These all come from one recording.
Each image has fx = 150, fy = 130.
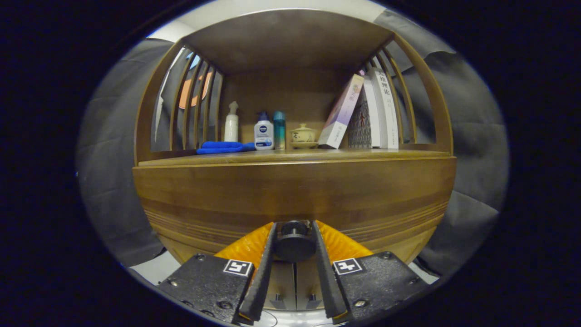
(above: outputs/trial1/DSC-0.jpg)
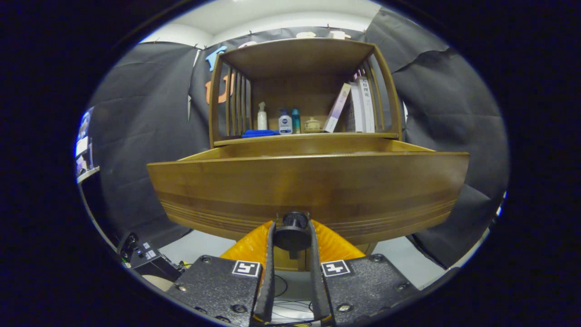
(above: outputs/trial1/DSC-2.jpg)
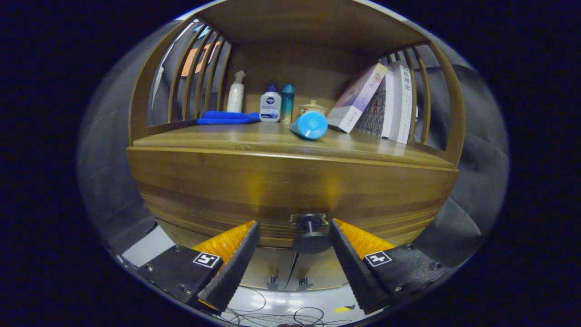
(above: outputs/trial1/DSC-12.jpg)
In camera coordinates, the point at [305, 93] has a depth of 440 millimeters.
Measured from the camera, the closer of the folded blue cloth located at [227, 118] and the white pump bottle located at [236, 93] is the folded blue cloth.
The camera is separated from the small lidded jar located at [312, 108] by 393 millimeters.
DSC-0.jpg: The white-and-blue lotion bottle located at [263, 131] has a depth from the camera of 425 millimeters.
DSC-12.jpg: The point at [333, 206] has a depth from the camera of 138 millimeters.
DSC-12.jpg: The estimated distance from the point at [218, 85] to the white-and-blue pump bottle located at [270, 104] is 196 millimeters.
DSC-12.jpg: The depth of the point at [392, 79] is 237 millimeters.
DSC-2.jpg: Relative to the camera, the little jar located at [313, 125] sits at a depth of 595 millimeters.
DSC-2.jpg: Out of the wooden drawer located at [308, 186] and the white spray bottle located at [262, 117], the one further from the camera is the white spray bottle.
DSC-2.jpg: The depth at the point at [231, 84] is 445 millimeters.
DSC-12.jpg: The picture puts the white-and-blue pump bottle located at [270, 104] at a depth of 414 millimeters.
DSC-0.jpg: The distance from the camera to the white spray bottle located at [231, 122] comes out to 418 millimeters.
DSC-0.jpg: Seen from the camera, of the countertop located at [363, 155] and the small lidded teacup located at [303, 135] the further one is the small lidded teacup.
